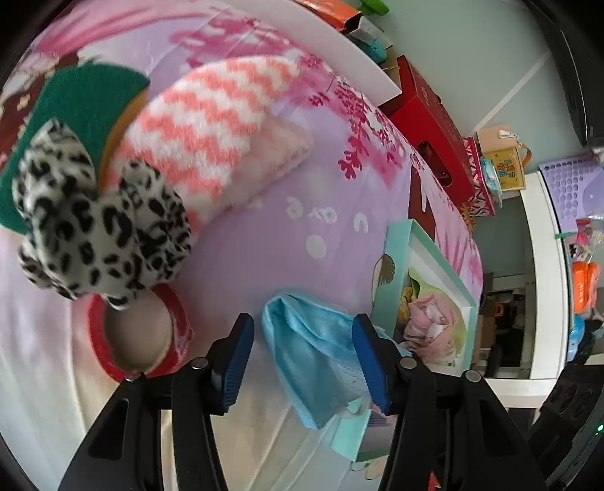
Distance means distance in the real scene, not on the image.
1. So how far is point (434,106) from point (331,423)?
About 0.581 m.
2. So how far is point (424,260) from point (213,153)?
About 0.266 m.
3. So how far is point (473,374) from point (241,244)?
About 0.134 m.
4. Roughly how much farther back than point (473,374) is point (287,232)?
0.096 m, approximately.
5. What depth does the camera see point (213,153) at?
It's 0.096 m away.
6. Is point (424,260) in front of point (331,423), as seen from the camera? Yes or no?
no
